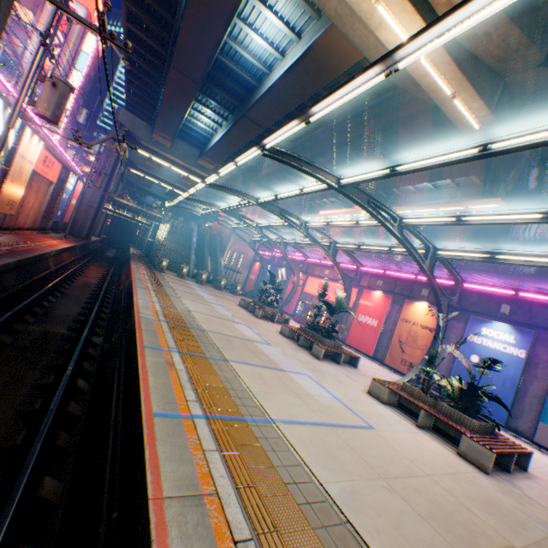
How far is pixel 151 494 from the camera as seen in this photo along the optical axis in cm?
307

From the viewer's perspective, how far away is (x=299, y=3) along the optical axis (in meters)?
12.6

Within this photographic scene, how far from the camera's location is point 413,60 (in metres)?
3.99

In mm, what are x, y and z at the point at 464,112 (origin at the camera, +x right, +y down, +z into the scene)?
(8143, -6898, 11711)

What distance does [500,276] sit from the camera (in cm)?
1395

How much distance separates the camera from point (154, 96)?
25422mm

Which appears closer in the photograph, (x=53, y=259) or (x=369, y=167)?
(x=53, y=259)

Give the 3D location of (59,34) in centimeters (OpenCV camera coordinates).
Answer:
(-3415, -3810, 4362)

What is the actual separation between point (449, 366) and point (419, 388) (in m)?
6.07

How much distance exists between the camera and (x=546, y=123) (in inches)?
472

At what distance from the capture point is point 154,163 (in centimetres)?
4256

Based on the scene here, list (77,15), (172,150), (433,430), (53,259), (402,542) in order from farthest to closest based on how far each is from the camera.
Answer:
(172,150), (53,259), (433,430), (77,15), (402,542)

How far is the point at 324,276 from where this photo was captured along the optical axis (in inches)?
1005

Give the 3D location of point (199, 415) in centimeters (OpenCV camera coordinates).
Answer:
(-134, 253, 490)

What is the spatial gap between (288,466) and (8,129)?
14034 millimetres

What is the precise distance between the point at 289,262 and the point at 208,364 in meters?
19.2

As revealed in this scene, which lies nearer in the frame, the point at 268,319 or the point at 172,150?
the point at 268,319

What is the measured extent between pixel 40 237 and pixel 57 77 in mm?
14219

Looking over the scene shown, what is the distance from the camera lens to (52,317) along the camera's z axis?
394 inches

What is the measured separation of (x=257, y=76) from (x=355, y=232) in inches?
1690

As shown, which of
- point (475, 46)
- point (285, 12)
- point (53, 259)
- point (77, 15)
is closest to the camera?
point (77, 15)

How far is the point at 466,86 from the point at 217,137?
22.4 m
